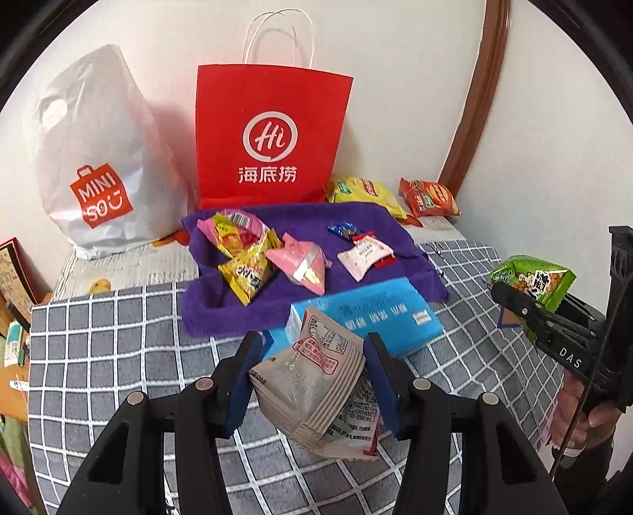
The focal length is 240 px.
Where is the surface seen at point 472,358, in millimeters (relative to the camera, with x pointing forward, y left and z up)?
(281, -232, -120)

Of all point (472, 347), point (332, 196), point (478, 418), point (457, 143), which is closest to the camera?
point (478, 418)

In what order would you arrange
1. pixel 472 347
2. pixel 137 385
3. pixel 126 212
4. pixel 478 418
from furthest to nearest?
pixel 472 347 > pixel 126 212 > pixel 137 385 > pixel 478 418

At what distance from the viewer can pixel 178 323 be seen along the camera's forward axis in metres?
0.25

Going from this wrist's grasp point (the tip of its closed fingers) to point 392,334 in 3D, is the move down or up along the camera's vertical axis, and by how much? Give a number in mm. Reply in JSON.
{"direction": "down", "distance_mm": 23}

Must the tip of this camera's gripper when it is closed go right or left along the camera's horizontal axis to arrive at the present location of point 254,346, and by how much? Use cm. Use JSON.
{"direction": "left", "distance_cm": 2.6}

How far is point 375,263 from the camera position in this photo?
1.199 feet

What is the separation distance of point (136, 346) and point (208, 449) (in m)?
0.24

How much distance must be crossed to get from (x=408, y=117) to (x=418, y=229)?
0.29m

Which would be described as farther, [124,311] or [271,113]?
[271,113]

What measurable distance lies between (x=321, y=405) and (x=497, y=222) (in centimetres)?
71.9

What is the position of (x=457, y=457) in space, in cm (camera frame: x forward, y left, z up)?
(17.8, -16.3, -20.4)

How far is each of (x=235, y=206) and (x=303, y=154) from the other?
142 millimetres

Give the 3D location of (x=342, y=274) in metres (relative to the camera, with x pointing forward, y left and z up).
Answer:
(0.351, -0.044, 0.001)

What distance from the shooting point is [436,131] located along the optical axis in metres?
0.53

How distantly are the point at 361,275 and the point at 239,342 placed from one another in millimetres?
193

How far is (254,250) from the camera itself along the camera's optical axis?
28.5 cm

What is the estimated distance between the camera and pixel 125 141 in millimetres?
199

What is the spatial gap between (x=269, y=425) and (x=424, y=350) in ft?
0.69

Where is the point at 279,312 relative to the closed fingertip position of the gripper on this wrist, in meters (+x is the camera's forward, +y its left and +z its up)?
(0.126, 0.034, -0.005)

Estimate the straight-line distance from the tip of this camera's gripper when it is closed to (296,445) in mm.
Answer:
134

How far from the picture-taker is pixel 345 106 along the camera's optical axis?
0.31 metres

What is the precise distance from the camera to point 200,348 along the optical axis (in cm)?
23.8

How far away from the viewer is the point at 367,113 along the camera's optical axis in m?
0.44

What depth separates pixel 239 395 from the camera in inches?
3.03

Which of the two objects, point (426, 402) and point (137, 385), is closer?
point (426, 402)

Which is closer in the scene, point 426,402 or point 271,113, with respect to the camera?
point 426,402
